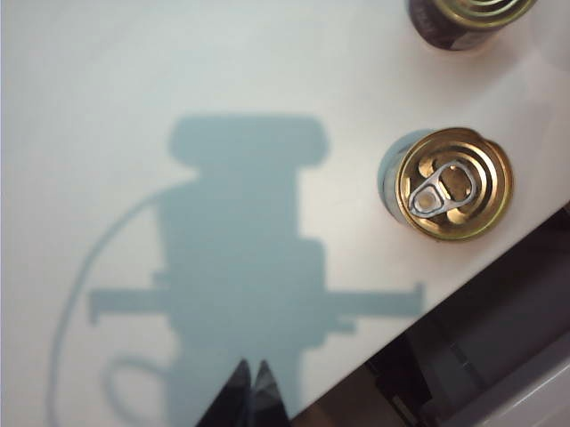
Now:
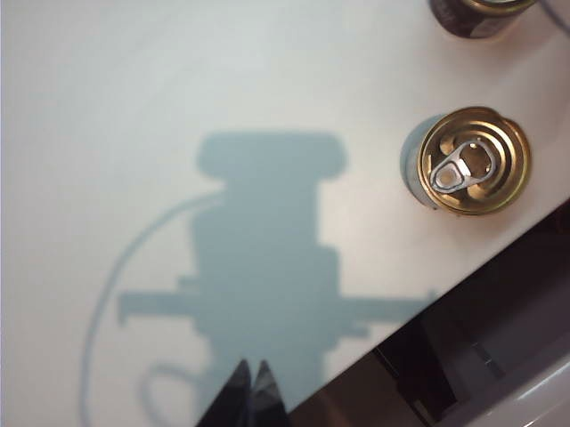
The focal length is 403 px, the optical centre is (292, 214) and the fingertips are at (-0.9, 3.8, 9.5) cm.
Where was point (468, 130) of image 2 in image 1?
[448, 151]
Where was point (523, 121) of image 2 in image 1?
[504, 143]
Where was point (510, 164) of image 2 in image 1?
[491, 187]
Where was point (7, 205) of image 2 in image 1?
out of view
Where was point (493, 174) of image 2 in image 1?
[474, 198]
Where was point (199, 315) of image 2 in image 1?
[173, 311]
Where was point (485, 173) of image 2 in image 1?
[466, 197]
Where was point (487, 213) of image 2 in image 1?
[467, 238]
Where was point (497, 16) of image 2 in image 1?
[479, 30]
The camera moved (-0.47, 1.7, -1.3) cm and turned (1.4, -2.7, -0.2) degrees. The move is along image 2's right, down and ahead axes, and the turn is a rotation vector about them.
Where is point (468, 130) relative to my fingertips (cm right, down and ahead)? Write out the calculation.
In image 1: (448, 151)
Lens distortion: small
With the camera's turn undone = (448, 151) rotated by (-1.4, 2.7, 0.2) degrees = (470, 161)
Disparity in y = 161 − 130 = 31 px
Pixels from centre = 161 − 214 = -53 px
Depth = (focal length × move down − pixels from centre × move ahead) ÷ disparity = (403 × 1.7 − (-53) × (-1.3)) ÷ 31 = (685.1 − 68.9) ÷ 31 = 616.2 ÷ 31 = 19.9 cm
Right of the camera = (x − centre x) × depth ÷ focal length = (468 − 292) × 19.9 ÷ 403 = 8.7 cm
Down from the camera = (y − centre y) × depth ÷ focal length = (130 − 214) × 19.9 ÷ 403 = -4.1 cm
Offset = (right, down, depth) − fingertips = (8.7, -4.1, 19.9) − (-0.9, 3.8, 9.5) = (9.6, -7.9, 10.4) cm
If I closed now, would that point be between the fingertips? no
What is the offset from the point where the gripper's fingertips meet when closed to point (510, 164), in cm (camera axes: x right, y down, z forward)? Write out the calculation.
In image 1: (491, 187)
Lens distortion: small
With the camera's turn undone = (491, 187) rotated by (-1.4, 2.7, 0.2) degrees = (515, 197)
Disparity in y = 197 − 164 = 33 px
Pixels from centre = 197 − 214 = -17 px
Depth = (focal length × move down − pixels from centre × move ahead) ÷ disparity = (403 × 1.7 − (-17) × (-1.3)) ÷ 33 = (685.1 − 22.1) ÷ 33 = 663 ÷ 33 = 20.1 cm
Right of the camera = (x − centre x) × depth ÷ focal length = (510 − 292) × 20.1 ÷ 403 = 10.9 cm
Down from the camera = (y − centre y) × depth ÷ focal length = (164 − 214) × 20.1 ÷ 403 = -2.5 cm
Offset = (right, down, depth) − fingertips = (10.9, -2.5, 20.1) − (-0.9, 3.8, 9.5) = (11.8, -6.3, 10.6) cm
If I closed now, would that point be between the fingertips? no
